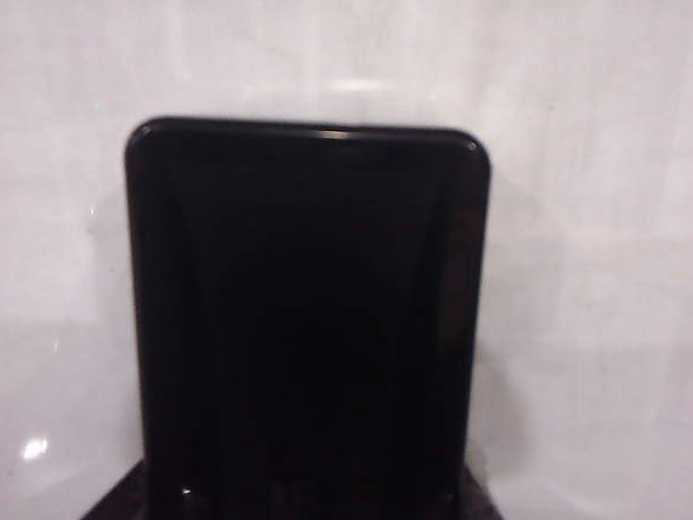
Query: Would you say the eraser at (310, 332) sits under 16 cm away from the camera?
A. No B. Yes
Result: B
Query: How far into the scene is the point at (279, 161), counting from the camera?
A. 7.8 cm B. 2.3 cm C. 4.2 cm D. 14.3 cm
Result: A
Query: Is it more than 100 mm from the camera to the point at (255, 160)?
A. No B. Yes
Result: A
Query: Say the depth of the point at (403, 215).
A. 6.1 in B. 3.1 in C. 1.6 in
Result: B
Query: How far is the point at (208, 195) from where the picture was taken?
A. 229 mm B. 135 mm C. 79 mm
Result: C
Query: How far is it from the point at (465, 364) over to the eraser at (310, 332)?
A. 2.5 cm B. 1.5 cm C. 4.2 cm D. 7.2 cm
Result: A
